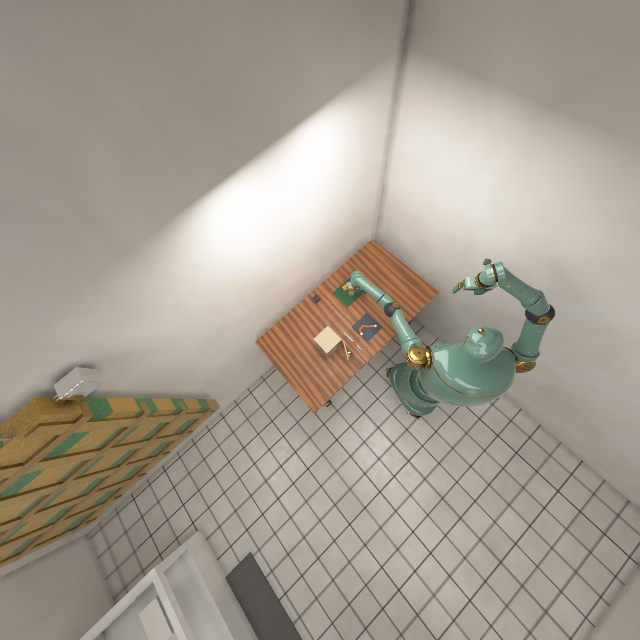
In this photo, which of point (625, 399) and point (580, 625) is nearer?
point (625, 399)

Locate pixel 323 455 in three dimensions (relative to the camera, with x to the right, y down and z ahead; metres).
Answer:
(0.032, 1.246, 2.219)

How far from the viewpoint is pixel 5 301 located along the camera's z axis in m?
0.65

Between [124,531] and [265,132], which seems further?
[124,531]

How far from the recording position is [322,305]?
1.77 meters

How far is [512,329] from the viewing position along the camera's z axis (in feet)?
5.10

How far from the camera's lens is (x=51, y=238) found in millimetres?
624

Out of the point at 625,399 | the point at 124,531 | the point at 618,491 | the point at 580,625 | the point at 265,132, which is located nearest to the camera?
the point at 265,132

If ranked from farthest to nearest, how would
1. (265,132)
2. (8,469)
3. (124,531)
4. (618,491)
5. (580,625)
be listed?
1. (124,531)
2. (618,491)
3. (580,625)
4. (8,469)
5. (265,132)

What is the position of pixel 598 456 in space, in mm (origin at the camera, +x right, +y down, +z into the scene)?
(2056, 1008, 1782)

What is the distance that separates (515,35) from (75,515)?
3033mm

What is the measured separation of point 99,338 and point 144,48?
89.7 centimetres

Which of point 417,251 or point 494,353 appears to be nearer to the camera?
point 494,353

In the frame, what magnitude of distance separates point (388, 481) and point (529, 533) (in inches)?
42.85

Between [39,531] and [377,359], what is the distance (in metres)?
2.52

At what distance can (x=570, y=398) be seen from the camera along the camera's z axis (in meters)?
1.59

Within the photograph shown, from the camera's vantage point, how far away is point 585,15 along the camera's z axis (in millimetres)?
603

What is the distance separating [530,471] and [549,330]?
56.81 inches

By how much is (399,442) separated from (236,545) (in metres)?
1.67

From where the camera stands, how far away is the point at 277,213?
1.10 meters

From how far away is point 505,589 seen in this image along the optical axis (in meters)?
1.79

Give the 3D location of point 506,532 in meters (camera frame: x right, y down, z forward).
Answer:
(1.464, 1.669, 1.895)

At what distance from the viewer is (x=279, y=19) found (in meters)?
0.63
